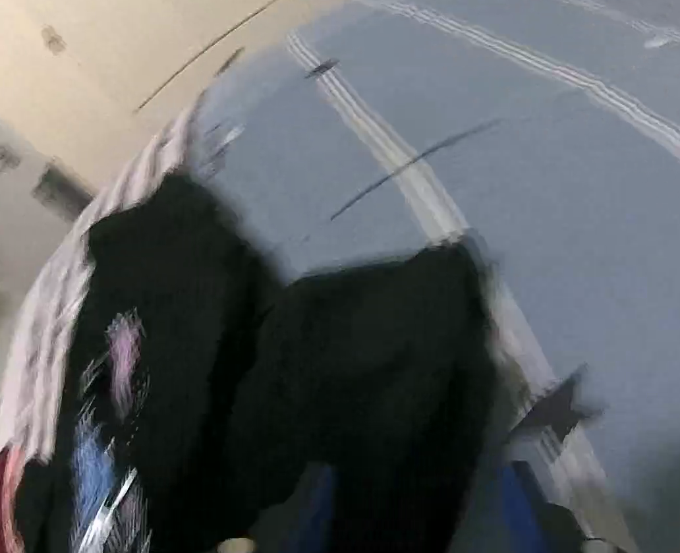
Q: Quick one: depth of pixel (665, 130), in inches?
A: 8 in
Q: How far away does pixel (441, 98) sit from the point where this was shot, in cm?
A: 36 cm
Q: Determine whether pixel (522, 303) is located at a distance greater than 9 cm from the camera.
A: yes
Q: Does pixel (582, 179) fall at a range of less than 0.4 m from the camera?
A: yes
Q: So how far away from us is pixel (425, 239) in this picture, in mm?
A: 266 mm
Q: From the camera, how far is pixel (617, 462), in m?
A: 0.14 m
